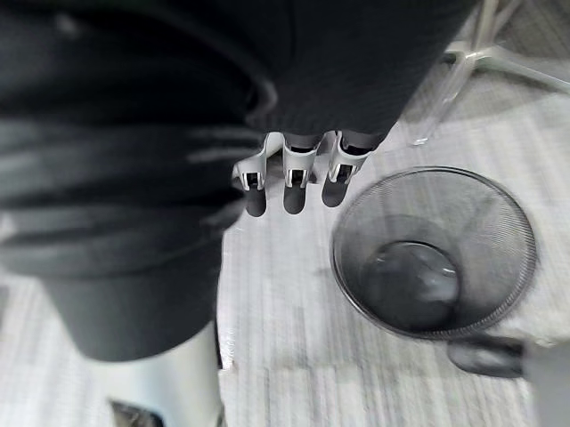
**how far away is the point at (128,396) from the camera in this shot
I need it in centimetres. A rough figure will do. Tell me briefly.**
The point at (128,396) sits about 6 cm away.

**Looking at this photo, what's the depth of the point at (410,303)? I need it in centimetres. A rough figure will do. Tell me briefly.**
Roughly 52 cm from the viewpoint.

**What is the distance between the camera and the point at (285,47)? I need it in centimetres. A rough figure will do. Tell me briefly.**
About 5 cm.

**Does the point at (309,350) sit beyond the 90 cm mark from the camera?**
no

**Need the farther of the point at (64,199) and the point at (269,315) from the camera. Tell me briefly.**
My answer is the point at (269,315).

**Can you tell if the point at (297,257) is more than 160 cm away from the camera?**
no

